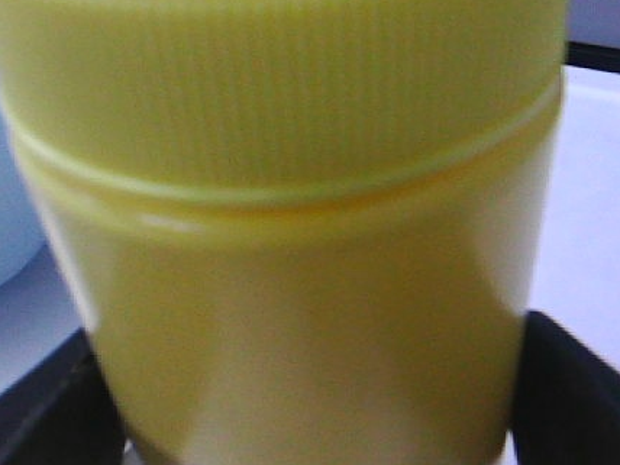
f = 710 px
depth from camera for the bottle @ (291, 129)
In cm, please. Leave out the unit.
6.2
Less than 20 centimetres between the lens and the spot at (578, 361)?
Yes.
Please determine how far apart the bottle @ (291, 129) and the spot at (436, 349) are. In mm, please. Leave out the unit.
35
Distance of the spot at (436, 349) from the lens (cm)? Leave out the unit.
8.3
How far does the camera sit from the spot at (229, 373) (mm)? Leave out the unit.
77
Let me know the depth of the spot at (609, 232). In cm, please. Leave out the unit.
25.3
